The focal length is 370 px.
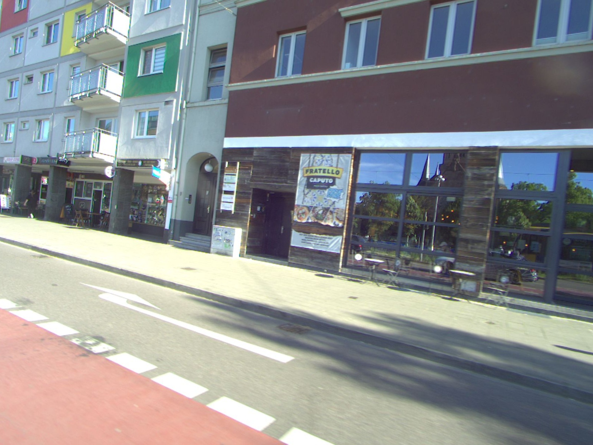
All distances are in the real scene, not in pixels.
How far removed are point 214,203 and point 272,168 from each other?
3.65m

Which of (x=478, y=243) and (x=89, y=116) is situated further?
(x=89, y=116)

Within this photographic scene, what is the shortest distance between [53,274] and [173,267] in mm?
2776

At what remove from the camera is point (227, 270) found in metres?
10.3

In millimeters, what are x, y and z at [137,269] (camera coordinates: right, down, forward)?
(-3988, 1126, 9012)

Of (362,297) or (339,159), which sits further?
(339,159)

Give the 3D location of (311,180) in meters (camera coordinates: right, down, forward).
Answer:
(0.50, -1.32, 12.09)

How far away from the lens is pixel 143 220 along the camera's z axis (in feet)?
66.4

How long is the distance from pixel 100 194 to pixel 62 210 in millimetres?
5755

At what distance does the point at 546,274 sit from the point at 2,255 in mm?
13880

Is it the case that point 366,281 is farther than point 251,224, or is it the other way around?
point 251,224

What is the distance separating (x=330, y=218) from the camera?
11743 millimetres

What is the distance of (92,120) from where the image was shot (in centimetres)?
1965

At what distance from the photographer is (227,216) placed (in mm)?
13810

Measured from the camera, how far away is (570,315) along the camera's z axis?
863 centimetres

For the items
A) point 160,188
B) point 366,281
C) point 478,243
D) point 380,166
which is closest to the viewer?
point 478,243

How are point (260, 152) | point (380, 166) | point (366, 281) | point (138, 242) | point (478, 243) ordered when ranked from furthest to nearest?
point (380, 166) > point (138, 242) > point (260, 152) > point (366, 281) > point (478, 243)

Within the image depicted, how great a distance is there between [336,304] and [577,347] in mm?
4205

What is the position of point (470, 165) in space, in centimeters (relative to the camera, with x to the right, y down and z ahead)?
(459, -143, 988)

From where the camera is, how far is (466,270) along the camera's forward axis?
9.74 m

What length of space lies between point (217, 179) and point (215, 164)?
8.36ft

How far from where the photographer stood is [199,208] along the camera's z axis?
15864mm

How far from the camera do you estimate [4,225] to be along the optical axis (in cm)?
1632
